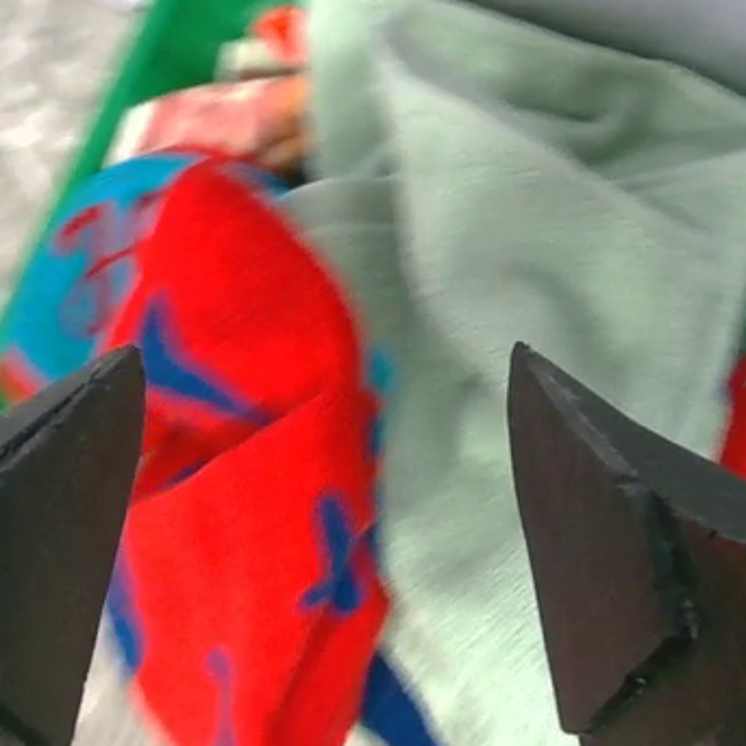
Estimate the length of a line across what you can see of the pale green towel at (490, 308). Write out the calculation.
Physical size ~ 20.7 cm
Endpoints: (399, 668), (560, 38)
Size in pixels = sqrt((560 - 399)**2 + (668 - 38)**2) = 650 px
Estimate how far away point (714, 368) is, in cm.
24.9
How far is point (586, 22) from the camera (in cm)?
31.5
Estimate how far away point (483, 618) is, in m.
0.213
